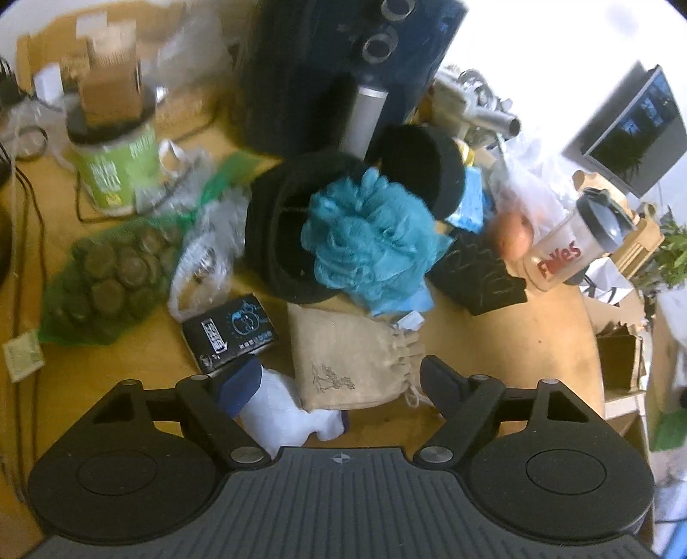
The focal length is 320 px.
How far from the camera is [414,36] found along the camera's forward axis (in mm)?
257

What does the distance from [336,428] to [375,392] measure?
0.043 meters

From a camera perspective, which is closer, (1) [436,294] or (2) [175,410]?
(2) [175,410]

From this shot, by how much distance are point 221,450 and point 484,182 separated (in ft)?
1.890

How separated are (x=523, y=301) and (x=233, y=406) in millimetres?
391

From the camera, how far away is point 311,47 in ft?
0.844

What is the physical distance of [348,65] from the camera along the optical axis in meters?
0.275

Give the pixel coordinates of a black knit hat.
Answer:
(284, 232)

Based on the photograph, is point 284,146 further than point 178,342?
Yes

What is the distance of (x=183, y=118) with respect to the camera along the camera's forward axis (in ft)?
1.211

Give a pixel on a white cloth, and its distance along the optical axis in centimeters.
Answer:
[284, 409], 21.3 centimeters

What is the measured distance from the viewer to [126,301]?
0.223 metres

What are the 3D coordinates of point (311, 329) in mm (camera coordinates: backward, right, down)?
(-254, -24, 35)

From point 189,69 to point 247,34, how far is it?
172mm

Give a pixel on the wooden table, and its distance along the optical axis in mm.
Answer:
[515,344], 381 mm

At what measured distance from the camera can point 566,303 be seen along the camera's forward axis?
18.56 inches

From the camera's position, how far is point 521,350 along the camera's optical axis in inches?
14.98

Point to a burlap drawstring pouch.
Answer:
[348, 361]

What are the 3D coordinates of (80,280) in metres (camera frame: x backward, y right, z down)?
(-0.205, -0.223, -0.004)

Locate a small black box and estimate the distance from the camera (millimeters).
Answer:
(230,336), 246 millimeters

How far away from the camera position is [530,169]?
48.0 cm

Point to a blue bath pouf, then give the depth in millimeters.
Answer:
(369,237), 255 millimeters

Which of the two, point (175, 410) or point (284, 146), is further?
point (284, 146)
